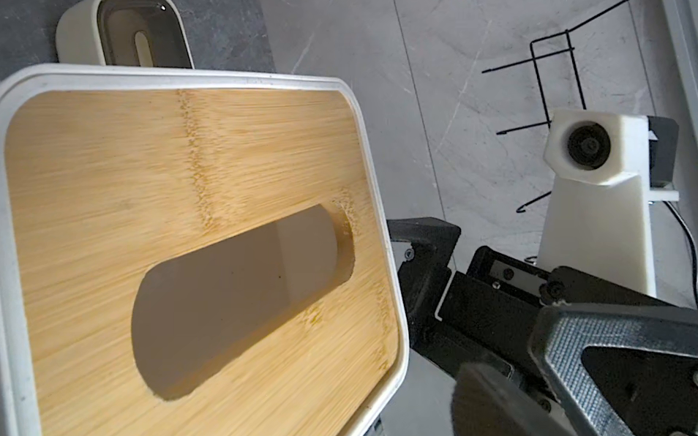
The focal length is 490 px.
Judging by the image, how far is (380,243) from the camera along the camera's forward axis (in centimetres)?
23.4

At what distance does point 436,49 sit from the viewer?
71.1 cm

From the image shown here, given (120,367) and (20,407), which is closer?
(20,407)

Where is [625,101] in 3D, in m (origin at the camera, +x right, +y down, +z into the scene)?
(0.303, -0.133, 0.651)

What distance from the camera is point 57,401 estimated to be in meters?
0.092

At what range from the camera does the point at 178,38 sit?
1.482 feet

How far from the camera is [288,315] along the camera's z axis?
0.557ft

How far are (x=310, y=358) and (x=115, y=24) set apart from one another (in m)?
0.345

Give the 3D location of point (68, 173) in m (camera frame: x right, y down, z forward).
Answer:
(-0.061, -0.008, 0.096)

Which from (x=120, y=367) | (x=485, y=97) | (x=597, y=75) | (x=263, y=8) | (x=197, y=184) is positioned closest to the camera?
(x=120, y=367)

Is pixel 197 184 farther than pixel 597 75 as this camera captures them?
No

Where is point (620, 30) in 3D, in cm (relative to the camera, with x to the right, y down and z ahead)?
(29.6, -20.6, 63.1)

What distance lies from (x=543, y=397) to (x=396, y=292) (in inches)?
3.26

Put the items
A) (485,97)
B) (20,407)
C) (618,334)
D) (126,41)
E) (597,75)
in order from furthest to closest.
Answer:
(485,97)
(597,75)
(126,41)
(618,334)
(20,407)

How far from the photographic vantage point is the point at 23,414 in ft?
0.280

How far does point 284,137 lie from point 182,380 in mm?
85

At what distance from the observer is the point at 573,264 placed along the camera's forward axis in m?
0.275

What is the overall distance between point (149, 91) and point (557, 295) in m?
0.213

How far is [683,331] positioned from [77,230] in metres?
0.193

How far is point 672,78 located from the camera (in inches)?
24.70

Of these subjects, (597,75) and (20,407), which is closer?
(20,407)

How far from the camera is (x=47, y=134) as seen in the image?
9.2cm

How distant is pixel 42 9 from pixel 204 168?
1.250ft
